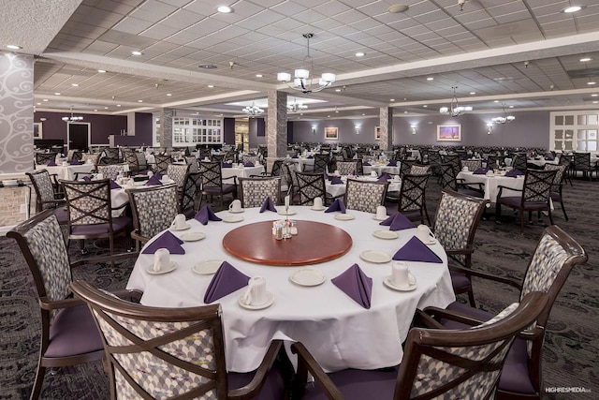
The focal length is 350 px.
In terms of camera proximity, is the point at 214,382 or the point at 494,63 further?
the point at 494,63

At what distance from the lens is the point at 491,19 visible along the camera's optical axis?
500cm

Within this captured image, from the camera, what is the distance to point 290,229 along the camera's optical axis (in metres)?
2.25

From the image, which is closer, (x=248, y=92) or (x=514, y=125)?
(x=248, y=92)

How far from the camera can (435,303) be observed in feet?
5.50

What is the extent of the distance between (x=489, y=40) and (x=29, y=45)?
7.35 metres

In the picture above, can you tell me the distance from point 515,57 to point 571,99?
906 cm

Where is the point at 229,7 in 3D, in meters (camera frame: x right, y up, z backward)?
(-0.90, 2.47, -4.57)

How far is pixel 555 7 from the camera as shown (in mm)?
4566

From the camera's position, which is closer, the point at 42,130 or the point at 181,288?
the point at 181,288

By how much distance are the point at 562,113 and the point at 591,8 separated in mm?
14537

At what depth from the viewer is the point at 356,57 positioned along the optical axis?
715cm

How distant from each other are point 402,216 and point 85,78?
10.4m

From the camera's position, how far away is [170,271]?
1.71 meters

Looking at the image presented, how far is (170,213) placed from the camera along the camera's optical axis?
3.17 metres

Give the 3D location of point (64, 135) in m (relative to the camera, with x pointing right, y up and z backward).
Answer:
(-13.69, 3.76, -20.62)

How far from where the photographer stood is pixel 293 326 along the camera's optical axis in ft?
4.52

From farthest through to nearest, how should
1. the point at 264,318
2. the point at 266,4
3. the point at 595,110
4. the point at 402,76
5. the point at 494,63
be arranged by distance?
1. the point at 595,110
2. the point at 402,76
3. the point at 494,63
4. the point at 266,4
5. the point at 264,318

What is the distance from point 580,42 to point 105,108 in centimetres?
1958

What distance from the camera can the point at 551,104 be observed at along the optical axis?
48.8ft

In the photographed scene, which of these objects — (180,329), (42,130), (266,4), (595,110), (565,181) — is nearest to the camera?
(180,329)

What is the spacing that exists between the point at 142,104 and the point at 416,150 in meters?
13.6

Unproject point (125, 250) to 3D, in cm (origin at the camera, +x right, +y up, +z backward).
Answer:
(-213, -62, -436)
